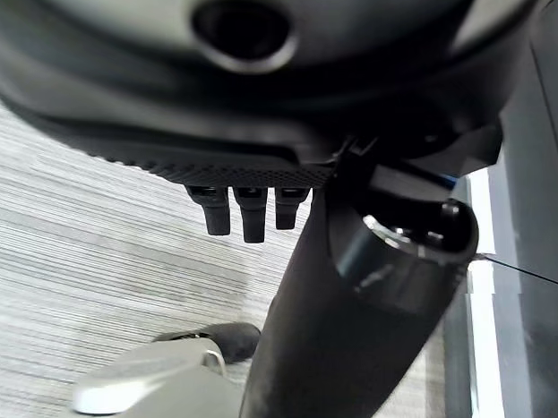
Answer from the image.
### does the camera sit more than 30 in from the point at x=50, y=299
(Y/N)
N.

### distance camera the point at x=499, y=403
433 mm.

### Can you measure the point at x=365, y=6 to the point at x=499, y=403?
647 mm.

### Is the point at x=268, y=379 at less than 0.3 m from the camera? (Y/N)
Y.

